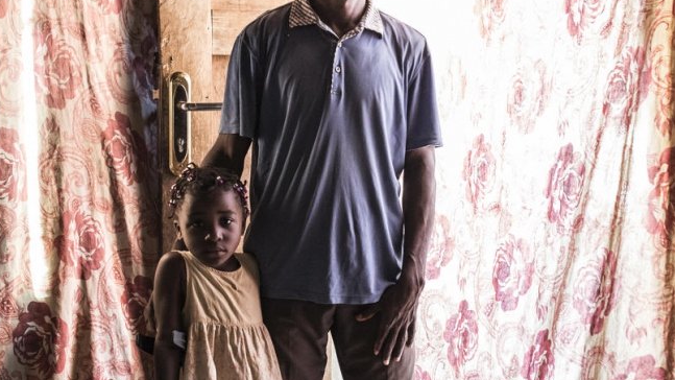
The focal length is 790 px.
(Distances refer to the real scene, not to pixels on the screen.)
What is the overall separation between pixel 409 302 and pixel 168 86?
970mm

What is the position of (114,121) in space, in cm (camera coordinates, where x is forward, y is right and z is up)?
(219, -62, 19)

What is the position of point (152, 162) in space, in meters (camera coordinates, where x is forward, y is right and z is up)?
(2.26, -0.52, 0.08)

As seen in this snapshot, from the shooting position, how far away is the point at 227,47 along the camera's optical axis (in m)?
2.29

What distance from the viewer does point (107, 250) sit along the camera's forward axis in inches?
86.7

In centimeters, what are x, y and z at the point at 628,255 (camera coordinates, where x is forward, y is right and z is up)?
(197, 73, -16)

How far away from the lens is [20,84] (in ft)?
6.87

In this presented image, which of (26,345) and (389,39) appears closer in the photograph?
(389,39)

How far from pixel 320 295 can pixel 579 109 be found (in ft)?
2.90

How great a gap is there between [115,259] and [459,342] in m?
1.01

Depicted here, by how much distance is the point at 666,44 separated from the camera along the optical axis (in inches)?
73.8

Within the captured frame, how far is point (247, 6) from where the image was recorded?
2.32 meters

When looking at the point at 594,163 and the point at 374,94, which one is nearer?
the point at 374,94

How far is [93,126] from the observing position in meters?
2.16

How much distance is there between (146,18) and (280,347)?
3.51ft

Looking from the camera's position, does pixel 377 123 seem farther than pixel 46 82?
No

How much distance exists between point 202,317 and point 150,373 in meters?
0.81

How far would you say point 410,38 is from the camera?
1.72m

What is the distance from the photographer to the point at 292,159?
1.66m

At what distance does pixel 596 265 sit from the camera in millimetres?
2033

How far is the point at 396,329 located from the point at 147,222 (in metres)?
0.92
